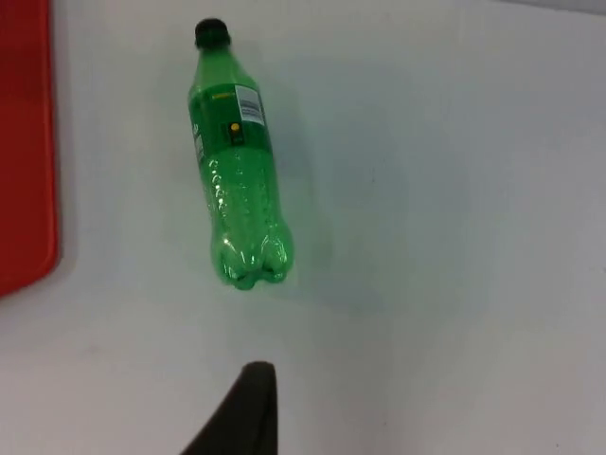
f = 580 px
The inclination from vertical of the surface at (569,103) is 90 degrees.
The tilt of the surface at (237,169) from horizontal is 13 degrees.
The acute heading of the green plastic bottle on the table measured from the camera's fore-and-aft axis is 13 degrees.
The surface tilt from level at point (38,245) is 8 degrees.
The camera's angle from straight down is 26 degrees.
